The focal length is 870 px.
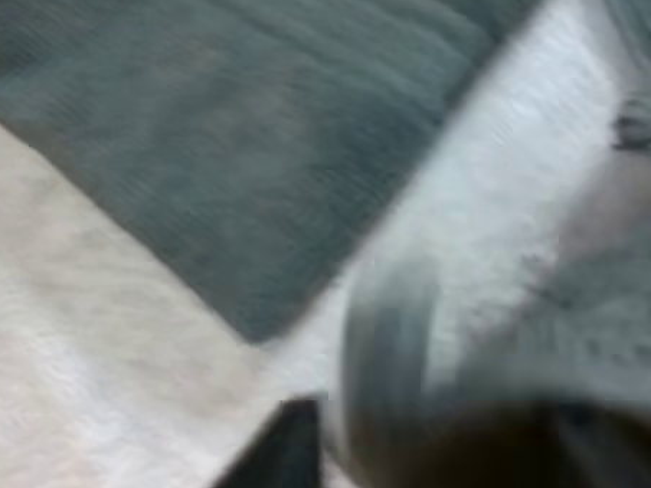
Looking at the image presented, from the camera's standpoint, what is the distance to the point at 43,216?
0.255 meters

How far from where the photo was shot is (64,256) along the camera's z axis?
25.0 cm

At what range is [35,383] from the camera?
24.5 cm

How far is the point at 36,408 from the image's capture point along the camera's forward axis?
24.3 cm

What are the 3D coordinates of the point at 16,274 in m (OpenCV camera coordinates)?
(-0.086, 0.009, 0.254)

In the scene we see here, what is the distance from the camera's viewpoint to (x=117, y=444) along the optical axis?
0.232 m

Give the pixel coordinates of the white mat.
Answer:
(88, 367)

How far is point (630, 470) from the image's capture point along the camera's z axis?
11.0cm

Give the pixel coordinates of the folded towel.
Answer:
(245, 79)

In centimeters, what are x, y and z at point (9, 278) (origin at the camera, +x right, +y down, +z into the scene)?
(-8.8, 1.0, 25.5)

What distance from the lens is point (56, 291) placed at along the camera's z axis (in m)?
0.248

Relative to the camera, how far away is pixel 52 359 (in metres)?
0.245
